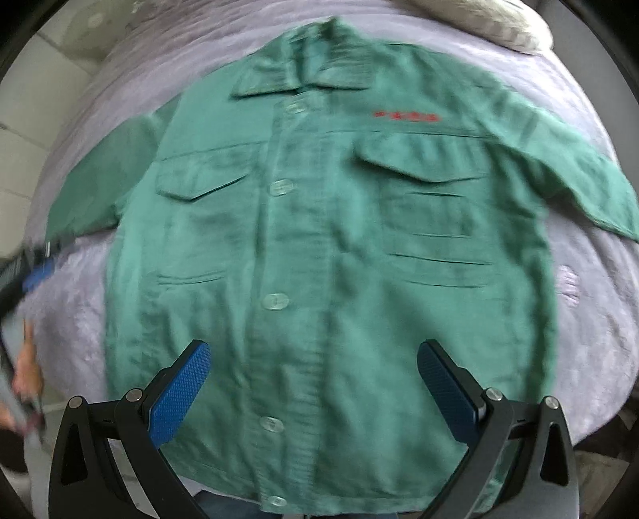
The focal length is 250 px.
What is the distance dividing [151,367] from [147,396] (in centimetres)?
21.0

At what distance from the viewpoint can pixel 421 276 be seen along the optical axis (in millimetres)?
182

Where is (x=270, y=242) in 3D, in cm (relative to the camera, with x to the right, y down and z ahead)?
(-4.0, -2.5, 21.8)

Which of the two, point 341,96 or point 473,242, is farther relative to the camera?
point 341,96

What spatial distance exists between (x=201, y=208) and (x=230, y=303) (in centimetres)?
11.6

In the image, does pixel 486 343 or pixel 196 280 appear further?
pixel 196 280

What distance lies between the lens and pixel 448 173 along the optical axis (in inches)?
7.49

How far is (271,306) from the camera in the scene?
20.0cm

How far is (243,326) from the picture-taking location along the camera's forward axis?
20.2 centimetres

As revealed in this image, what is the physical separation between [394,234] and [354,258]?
0.134ft

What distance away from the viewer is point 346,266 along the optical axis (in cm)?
19.7

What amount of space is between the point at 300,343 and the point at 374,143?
7.59 inches

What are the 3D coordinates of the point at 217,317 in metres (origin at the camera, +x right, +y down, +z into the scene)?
(-0.090, 0.044, 0.211)

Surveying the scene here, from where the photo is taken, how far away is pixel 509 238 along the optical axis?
174mm

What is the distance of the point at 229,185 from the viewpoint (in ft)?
0.799

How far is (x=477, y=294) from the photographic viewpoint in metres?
0.168

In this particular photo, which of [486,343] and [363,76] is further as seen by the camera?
[363,76]

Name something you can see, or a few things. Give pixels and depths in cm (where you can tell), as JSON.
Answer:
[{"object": "green button-up shirt", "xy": [328, 240], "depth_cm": 20.7}, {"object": "lilac bed cover", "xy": [591, 303]}]
